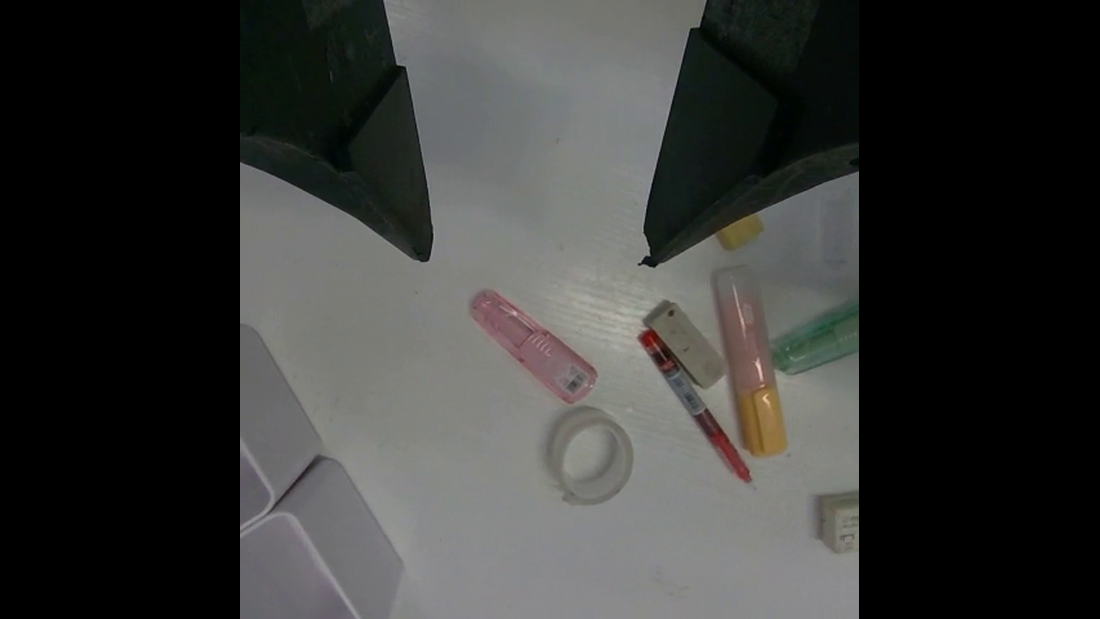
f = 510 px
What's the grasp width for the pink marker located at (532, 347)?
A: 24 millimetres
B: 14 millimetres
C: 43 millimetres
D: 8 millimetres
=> A: 24 millimetres
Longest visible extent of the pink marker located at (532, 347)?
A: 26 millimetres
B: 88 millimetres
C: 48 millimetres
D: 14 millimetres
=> B: 88 millimetres
